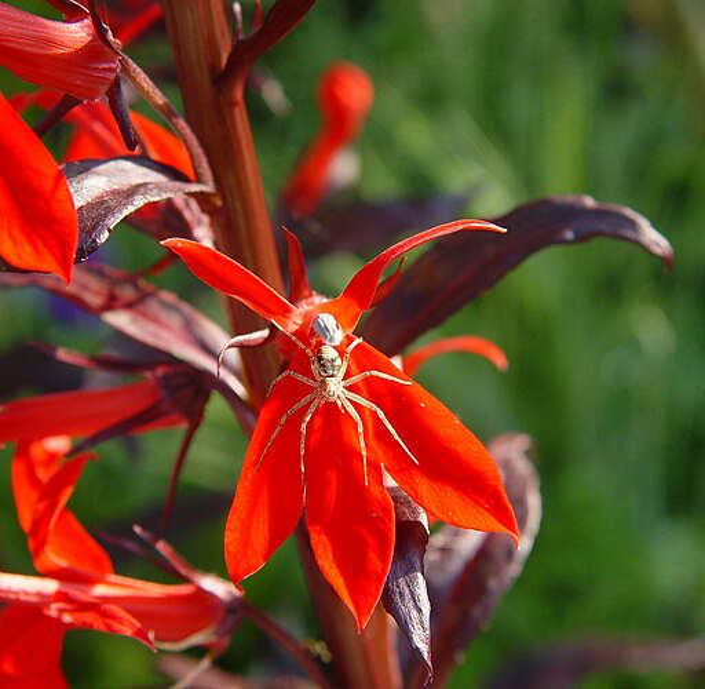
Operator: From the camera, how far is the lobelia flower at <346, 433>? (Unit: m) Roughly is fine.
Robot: 0.15 m from the camera.
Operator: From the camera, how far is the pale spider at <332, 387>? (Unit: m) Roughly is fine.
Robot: 0.15 m from the camera.
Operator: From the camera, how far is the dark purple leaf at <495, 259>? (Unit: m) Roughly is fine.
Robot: 0.17 m from the camera.
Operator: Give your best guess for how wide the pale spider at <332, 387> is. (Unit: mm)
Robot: I'd say 14 mm.
